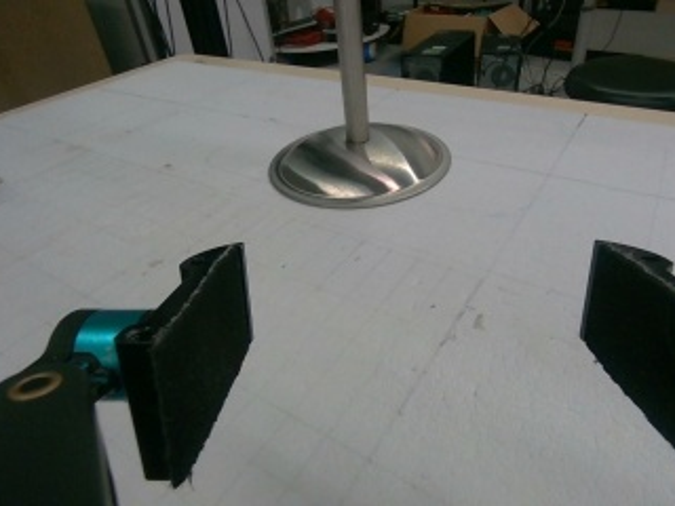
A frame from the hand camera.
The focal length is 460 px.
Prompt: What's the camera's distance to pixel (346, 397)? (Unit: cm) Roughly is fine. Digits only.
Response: 20

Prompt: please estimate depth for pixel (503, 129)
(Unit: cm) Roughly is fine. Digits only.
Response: 40

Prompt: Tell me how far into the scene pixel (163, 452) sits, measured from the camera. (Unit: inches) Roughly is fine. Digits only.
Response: 3

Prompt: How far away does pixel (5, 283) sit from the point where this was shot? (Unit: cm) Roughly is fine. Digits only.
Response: 30

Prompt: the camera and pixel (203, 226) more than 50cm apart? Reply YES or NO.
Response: NO

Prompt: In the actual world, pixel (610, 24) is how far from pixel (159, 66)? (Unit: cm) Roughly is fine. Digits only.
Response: 164

